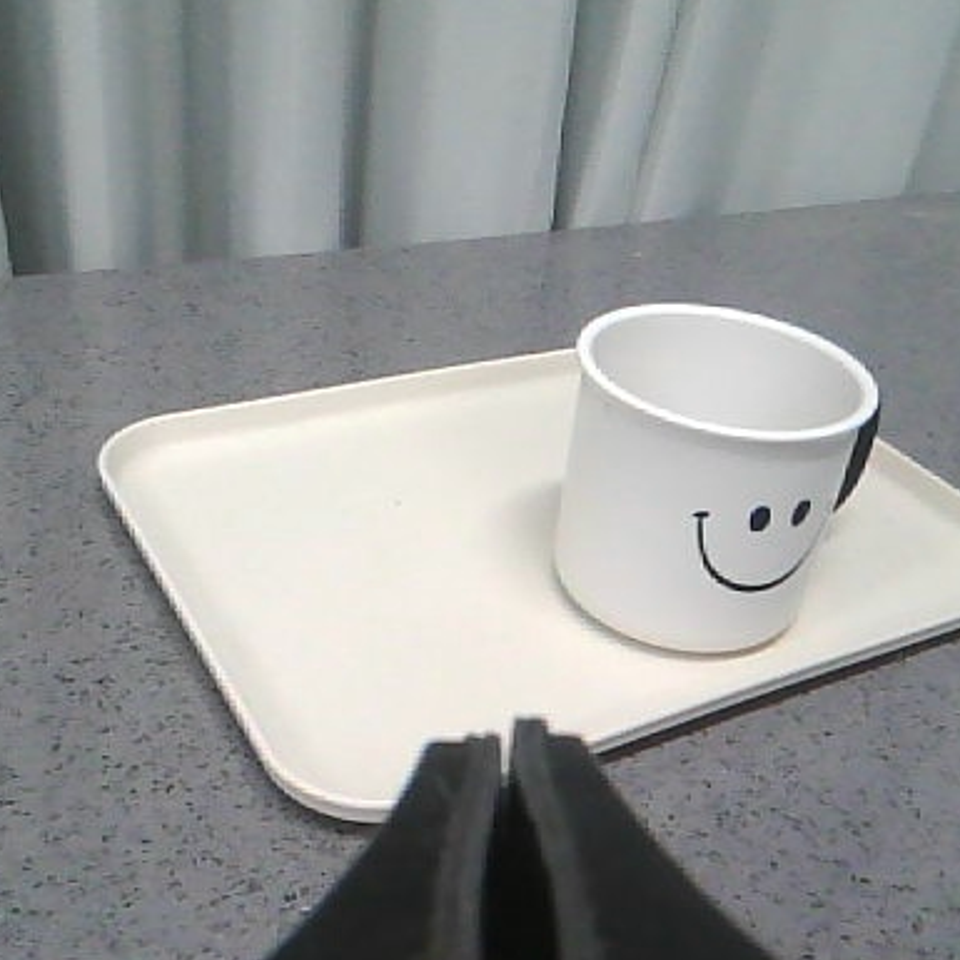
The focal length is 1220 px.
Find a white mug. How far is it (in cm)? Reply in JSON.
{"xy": [691, 557], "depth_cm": 36.8}
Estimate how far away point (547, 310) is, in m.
0.62
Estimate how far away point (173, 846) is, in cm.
31.1
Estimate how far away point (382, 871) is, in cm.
9.1
